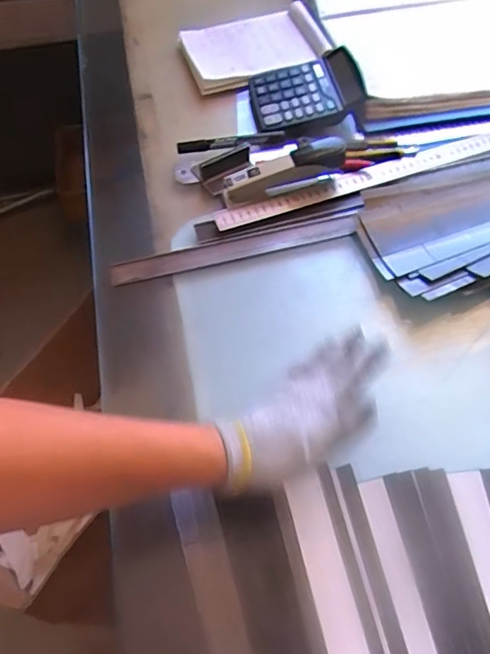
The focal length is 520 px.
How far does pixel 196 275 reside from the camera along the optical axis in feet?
1.907

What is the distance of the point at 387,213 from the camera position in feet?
2.011

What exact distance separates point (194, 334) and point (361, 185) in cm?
28.6

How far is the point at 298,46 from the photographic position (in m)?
0.884

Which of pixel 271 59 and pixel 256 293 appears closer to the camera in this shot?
pixel 256 293

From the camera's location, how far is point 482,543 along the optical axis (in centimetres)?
40.9

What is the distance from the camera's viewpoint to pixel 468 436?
1.672 feet

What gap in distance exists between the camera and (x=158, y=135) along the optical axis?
2.308ft

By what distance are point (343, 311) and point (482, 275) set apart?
0.153 m

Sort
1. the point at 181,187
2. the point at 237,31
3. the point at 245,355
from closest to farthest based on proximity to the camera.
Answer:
the point at 245,355 < the point at 181,187 < the point at 237,31

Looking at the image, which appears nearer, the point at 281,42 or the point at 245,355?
the point at 245,355

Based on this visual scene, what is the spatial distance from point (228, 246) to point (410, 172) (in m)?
0.262

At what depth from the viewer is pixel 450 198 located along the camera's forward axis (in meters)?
0.639

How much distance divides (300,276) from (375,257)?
0.088m

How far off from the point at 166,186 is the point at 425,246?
0.328m

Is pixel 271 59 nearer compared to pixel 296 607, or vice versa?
pixel 296 607

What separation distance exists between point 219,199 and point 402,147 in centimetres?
25.7

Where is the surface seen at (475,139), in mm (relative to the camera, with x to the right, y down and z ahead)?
(317, -257, 714)

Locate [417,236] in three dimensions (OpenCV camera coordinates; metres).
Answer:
(0.200, -0.104, 0.600)

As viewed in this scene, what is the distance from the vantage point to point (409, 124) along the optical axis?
2.369 ft

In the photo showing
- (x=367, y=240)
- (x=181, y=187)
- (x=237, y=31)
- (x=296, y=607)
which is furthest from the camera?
(x=237, y=31)

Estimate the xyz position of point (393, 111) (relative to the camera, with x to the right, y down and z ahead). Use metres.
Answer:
(0.205, -0.297, 0.716)

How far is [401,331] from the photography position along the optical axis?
0.561 m
